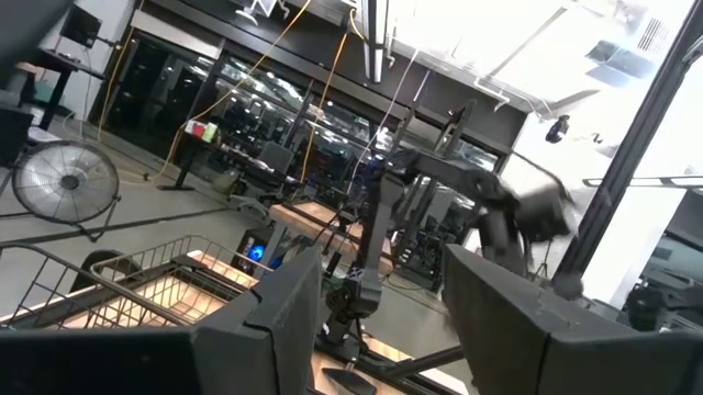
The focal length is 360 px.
How much is the distance from pixel (583, 139) to pixel (584, 58) (cm)? Answer in a sentence.
The 3D distance between pixel (583, 139) and pixel (584, 58) comes to 177 cm.

What depth does the camera see pixel (583, 139) at (cm)? Answer in a sentence.
Pixel (583, 139) sits 410 cm from the camera.

what depth is pixel (501, 71) at
Report lengths in cm. Answer in a sentence.
The distance between the lens and pixel (501, 71) is 413 cm.

How much distance separates the camera from pixel (67, 188) (cm)? Answer in a sentence.
In this image, the depth of pixel (67, 188) is roughly 235 cm.

Estimate the camera's range to pixel (382, 111). Report lengths in cm. Answer in a sentence.
From where the picture was taken, pixel (382, 111) is about 468 cm away.

depth from camera for pixel (566, 307)
Report lengths in cm. Answer in a sentence.
Seen from the camera, pixel (566, 307) lies at a depth of 7 cm.

